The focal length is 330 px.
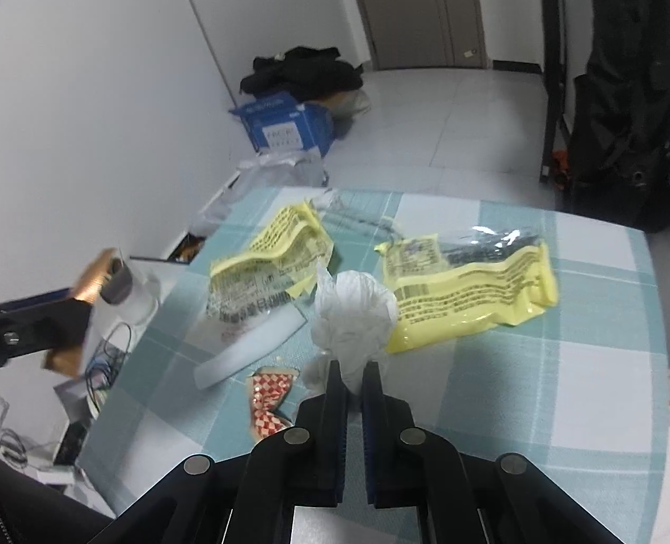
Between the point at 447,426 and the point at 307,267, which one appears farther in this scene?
the point at 307,267

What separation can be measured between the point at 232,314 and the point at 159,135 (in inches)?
37.27

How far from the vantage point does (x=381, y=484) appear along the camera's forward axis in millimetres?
62

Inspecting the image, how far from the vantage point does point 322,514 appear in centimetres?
15.1

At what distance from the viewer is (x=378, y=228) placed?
28.9cm

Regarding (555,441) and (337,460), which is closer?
(337,460)

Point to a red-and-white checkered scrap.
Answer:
(270, 396)

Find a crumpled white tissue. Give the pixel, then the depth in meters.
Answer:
(354, 312), 0.107 meters

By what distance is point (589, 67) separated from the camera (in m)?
0.23

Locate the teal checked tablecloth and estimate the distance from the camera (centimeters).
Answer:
(583, 359), 15.9 centimeters

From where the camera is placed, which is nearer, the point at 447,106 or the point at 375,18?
the point at 447,106

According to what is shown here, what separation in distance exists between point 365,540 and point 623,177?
0.43 m

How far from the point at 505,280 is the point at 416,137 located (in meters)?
1.20

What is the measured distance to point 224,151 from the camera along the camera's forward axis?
1.18 m

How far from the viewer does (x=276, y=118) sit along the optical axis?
1175 mm

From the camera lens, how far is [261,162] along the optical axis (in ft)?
3.85

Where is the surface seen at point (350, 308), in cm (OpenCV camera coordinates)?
(0.5, 1.2, 10.8)

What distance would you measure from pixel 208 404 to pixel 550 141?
1.01m

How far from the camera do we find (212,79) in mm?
1032

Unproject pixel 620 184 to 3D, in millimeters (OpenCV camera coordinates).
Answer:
(334, -111, 264)
